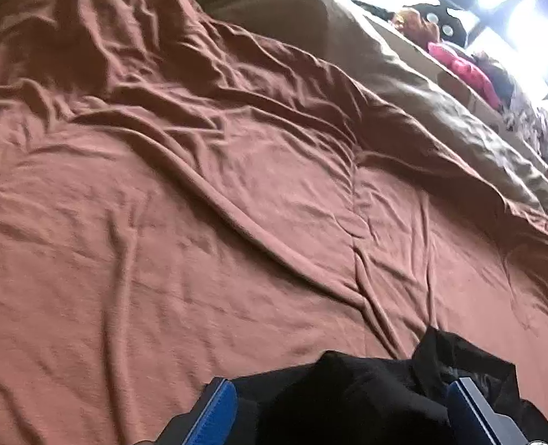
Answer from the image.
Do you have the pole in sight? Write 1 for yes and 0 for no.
0
Taking depth into account, what's the distance between the spot at pixel (x=383, y=81) and the rust-brown bedspread @ (x=119, y=240)?
78.7 cm
